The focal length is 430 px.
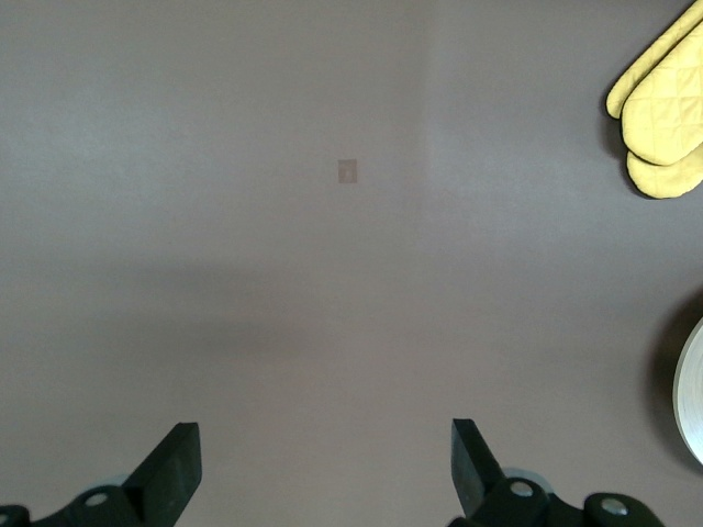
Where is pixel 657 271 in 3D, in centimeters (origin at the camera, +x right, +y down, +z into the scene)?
(39.3, 0.4, 54.8)

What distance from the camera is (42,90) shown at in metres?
0.536

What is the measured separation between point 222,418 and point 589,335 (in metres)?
0.508

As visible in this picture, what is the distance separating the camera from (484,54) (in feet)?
1.710

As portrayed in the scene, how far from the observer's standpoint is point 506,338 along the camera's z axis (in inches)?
22.16

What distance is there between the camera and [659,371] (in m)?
0.564

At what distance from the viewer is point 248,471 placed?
23.33 inches

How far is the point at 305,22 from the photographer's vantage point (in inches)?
20.50

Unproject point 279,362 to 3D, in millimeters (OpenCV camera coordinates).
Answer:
(-101, 127, 572)

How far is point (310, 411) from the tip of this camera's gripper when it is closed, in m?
0.439

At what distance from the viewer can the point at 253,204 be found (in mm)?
548

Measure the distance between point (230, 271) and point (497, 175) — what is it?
0.366 metres

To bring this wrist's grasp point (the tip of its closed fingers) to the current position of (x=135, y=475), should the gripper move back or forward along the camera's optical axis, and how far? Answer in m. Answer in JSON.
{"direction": "back", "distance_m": 0.049}

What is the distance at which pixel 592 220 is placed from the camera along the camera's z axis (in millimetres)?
542

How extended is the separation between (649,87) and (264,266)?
0.512 metres

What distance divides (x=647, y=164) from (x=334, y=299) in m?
0.421

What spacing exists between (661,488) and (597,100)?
1.740 ft

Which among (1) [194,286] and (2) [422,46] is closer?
(2) [422,46]

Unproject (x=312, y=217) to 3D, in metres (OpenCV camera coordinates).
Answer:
(-0.055, -0.065, 0.548)

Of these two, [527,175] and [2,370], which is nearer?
[527,175]

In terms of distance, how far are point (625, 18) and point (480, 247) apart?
1.068ft

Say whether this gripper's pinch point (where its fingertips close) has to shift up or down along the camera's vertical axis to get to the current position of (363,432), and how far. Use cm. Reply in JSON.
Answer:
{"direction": "down", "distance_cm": 16.2}

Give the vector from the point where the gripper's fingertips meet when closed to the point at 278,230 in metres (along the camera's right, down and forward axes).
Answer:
(-0.089, -0.112, 0.387)

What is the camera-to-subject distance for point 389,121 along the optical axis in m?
0.533

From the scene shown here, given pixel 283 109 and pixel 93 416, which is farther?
pixel 93 416
